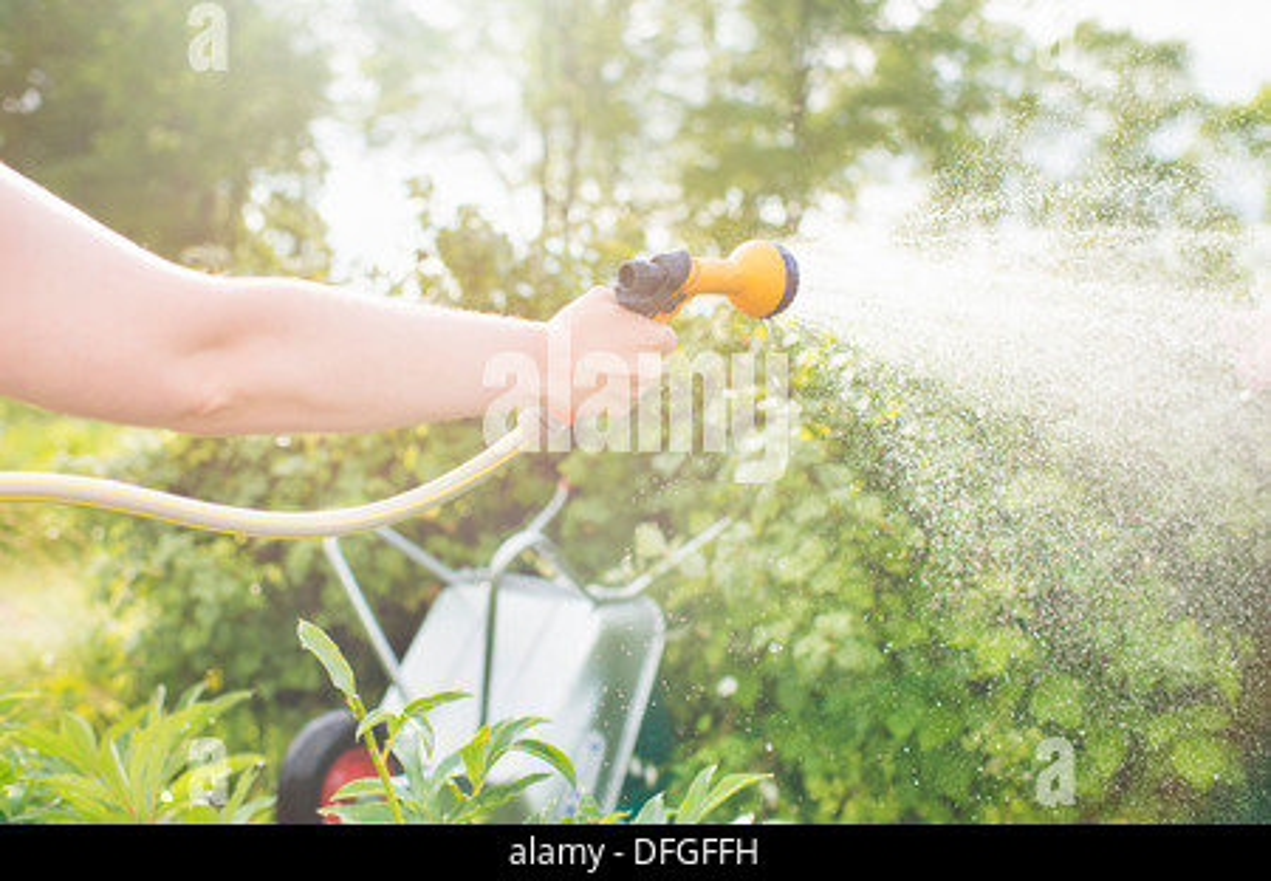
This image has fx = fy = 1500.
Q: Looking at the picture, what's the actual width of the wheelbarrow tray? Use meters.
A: 0.53
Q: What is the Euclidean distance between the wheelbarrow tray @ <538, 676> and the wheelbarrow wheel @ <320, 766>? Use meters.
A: 0.63
